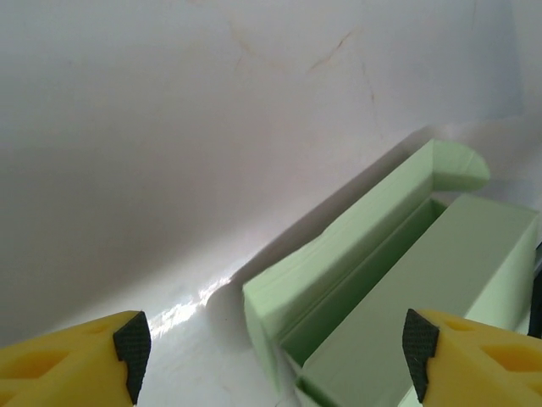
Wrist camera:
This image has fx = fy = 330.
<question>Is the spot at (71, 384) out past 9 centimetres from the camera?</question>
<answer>no</answer>
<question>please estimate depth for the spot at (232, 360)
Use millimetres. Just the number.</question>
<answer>145</answer>
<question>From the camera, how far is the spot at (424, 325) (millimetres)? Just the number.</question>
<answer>82</answer>
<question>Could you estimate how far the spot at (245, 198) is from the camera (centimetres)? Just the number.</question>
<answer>14.4</answer>
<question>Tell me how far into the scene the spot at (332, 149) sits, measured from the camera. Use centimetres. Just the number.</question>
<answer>17.0</answer>
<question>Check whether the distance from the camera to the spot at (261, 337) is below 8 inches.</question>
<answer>yes</answer>
